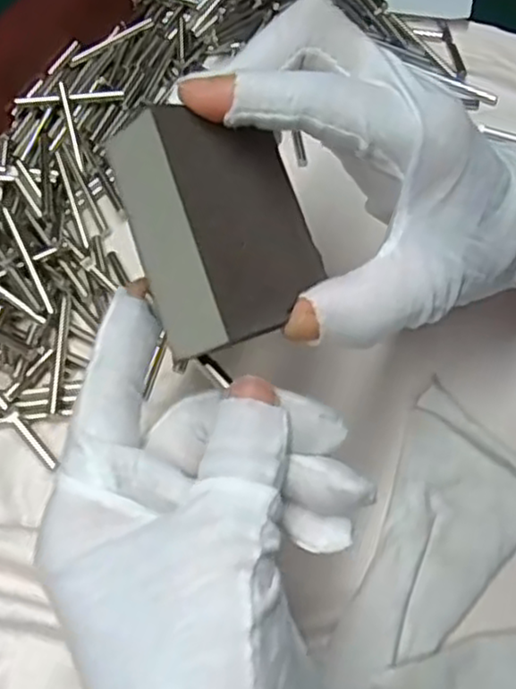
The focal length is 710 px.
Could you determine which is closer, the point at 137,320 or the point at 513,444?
the point at 137,320

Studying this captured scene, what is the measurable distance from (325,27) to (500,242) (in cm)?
8.7

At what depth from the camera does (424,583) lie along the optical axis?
258 millimetres

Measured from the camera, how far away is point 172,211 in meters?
0.189

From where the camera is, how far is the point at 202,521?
0.175 m

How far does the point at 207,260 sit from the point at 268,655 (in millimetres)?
91

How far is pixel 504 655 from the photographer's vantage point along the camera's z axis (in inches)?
9.62

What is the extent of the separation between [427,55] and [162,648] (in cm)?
31.1

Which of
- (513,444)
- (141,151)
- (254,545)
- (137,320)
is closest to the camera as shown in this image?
(254,545)

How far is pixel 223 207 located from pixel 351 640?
145 mm

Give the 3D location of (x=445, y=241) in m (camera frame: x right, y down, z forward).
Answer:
(0.057, -0.032, 0.211)

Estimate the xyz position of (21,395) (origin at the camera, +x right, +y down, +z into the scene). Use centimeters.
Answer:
(-9.4, 1.8, 29.7)

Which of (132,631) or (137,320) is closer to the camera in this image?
(132,631)

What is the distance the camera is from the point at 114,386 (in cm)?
20.3

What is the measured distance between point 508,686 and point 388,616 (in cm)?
4.1

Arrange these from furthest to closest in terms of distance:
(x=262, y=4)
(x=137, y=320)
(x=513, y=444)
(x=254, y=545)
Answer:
(x=262, y=4) > (x=513, y=444) > (x=137, y=320) > (x=254, y=545)

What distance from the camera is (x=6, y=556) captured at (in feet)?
0.873

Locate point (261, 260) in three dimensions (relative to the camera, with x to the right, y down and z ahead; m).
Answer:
(0.001, -0.025, 0.201)

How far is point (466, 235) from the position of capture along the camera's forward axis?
21.3 centimetres

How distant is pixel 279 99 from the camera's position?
187 mm

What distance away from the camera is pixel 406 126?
0.627ft

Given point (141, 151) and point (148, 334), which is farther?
point (148, 334)
